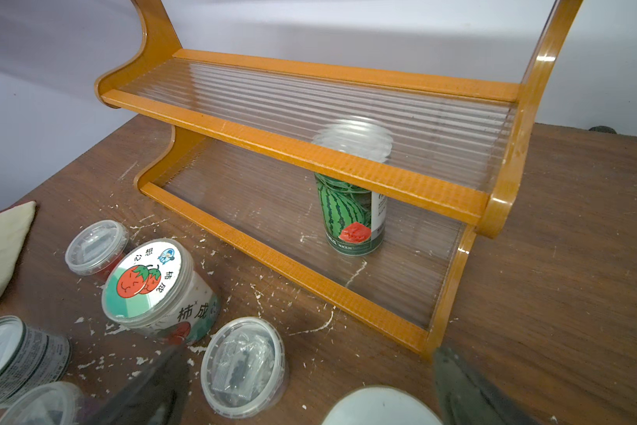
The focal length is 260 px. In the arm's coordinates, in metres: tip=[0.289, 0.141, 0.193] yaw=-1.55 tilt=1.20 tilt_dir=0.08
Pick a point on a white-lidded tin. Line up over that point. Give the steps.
White-lidded tin: at (380, 424)
Spot straight below the gripper: (330, 403)
Offset right in the picture ≈ 0.028 m
Offset up in the picture ≈ -0.010 m
Picture right, in the arm's axes = (cos(yaw), sin(yaw)) = (cos(-1.55), sin(-1.55)) = (0.021, -1.000)
Picture up, in the arm's axes = (-sin(yaw), cos(yaw)) = (1.000, 0.021)
Move = offset right * picture right + offset up * picture up = 0.028 * (0.021, -1.000) + (-0.010) * (1.000, 0.021) = (-0.009, -0.028) m
Goal = tip + move = (0.289, 0.141) + (-0.009, -0.028) = (0.280, 0.113) m
Distance to move = sqrt((-0.009)^2 + (-0.028)^2) = 0.029 m
Lined up before moving (within 0.02 m)? 0.029 >= 0.02, so no
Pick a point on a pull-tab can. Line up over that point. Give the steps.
Pull-tab can: at (0, 362)
Spot straight below the gripper: (330, 403)
Offset right in the picture ≈ -0.317 m
Offset up in the picture ≈ 0.039 m
Picture right, in the arm's axes = (cos(yaw), sin(yaw)) = (cos(-1.55), sin(-1.55)) = (0.021, -1.000)
Picture up, in the arm's axes = (-sin(yaw), cos(yaw)) = (1.000, 0.021)
Move = offset right * picture right + offset up * picture up = -0.317 * (0.021, -1.000) + 0.039 * (1.000, 0.021) = (0.032, 0.318) m
Goal = tip + move = (0.289, 0.141) + (0.032, 0.318) = (0.321, 0.459) m
Distance to move = sqrt(0.032^2 + 0.318^2) = 0.320 m
Lined up before moving (within 0.02 m)? 0.320 >= 0.02, so no
